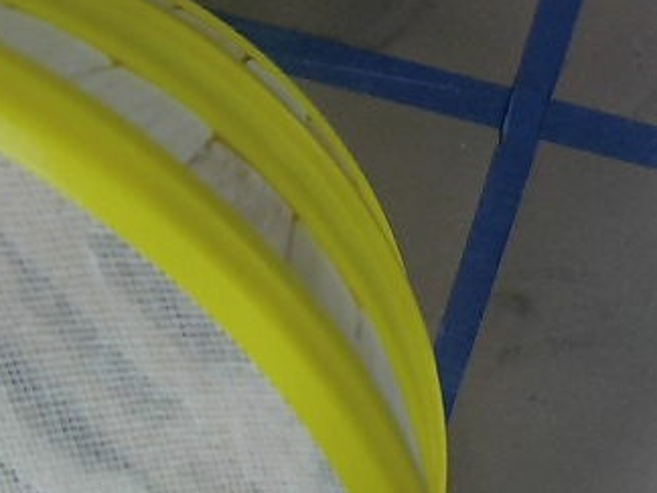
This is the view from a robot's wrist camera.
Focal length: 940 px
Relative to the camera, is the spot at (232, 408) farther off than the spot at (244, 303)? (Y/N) Y.
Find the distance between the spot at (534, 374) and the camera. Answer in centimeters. About 24.6 centimetres.
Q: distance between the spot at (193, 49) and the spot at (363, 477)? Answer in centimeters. They're about 8.0 centimetres apart.
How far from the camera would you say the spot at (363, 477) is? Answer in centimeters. Its depth is about 12.1 centimetres.
